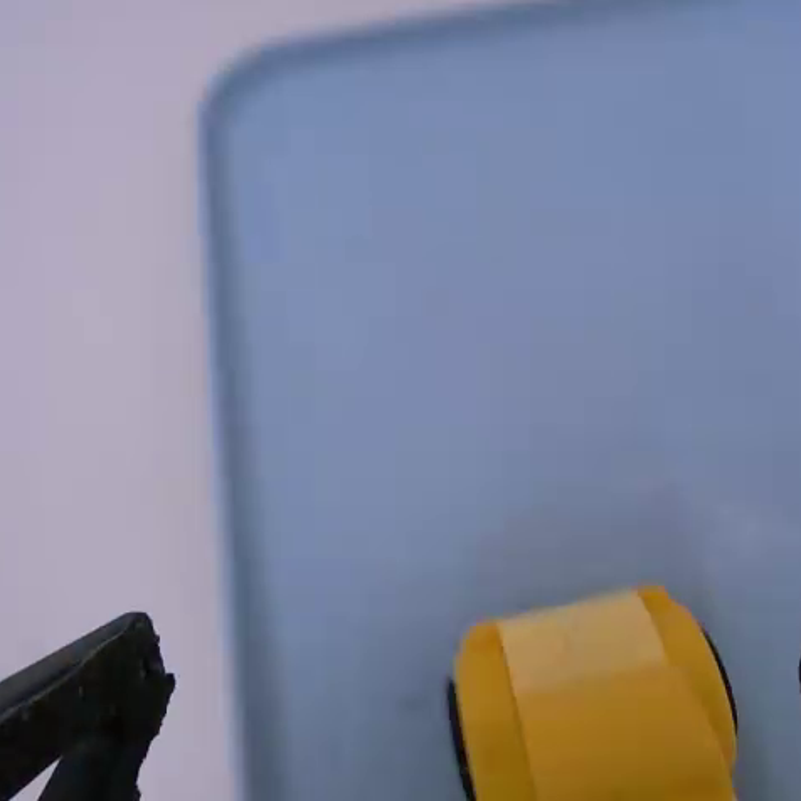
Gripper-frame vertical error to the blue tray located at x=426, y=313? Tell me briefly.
9 millimeters up in the wrist view.
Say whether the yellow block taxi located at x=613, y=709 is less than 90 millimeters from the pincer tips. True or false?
true
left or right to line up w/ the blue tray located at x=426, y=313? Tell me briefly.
Left.
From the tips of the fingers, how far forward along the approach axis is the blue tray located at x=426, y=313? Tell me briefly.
About 127 millimeters, forward only.
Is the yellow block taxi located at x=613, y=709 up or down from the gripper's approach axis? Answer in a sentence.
The gripper should go down.
